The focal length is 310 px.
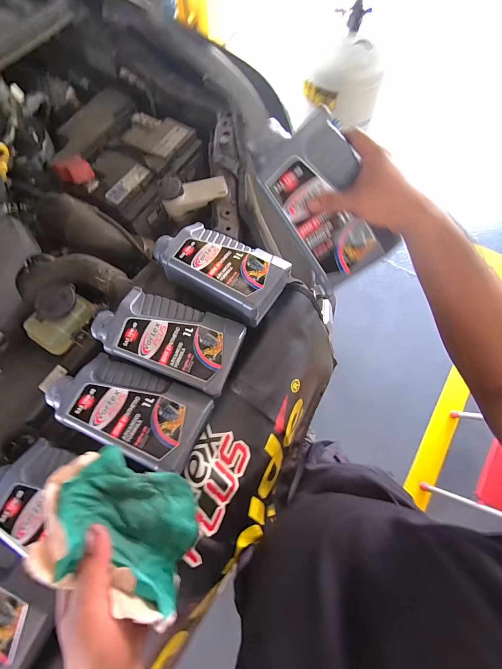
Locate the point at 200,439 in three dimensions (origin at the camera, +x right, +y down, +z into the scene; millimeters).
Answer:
(-76, 157, 459)

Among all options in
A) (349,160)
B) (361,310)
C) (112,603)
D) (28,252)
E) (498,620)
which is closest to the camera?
(498,620)

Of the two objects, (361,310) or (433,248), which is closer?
(433,248)

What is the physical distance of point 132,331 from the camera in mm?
458

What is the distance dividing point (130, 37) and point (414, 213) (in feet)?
2.633

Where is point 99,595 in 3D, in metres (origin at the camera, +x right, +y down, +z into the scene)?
(-0.108, 0.186, 0.220)

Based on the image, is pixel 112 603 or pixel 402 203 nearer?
pixel 112 603

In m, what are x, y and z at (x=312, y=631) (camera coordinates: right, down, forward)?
(0.048, 0.233, 0.240)

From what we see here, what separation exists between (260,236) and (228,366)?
0.945 feet

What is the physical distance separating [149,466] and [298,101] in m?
1.758

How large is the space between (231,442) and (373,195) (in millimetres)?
378

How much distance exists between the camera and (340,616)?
240 mm

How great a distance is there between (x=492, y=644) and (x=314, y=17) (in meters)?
2.011

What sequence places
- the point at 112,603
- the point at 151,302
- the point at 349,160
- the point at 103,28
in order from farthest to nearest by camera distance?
the point at 103,28 > the point at 151,302 > the point at 349,160 > the point at 112,603

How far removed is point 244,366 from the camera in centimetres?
49.0

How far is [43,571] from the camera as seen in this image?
0.218 meters

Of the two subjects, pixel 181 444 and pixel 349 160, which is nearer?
pixel 349 160

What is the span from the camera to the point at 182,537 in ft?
1.013

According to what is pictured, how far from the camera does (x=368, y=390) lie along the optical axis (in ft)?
5.283

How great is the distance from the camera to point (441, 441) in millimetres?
1240

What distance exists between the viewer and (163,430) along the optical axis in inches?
16.32

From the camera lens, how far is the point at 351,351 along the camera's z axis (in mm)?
1639

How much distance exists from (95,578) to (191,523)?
4.14 inches
